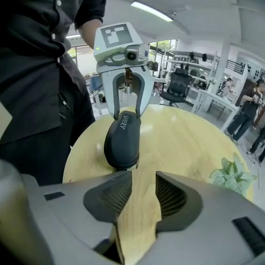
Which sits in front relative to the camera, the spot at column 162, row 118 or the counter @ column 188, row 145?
counter @ column 188, row 145
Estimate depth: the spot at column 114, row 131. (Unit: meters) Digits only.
0.157
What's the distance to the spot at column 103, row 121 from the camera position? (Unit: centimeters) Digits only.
29.8
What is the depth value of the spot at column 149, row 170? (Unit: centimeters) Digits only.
15.4
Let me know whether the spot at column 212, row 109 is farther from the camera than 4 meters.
No
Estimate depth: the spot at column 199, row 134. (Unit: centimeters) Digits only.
23.8
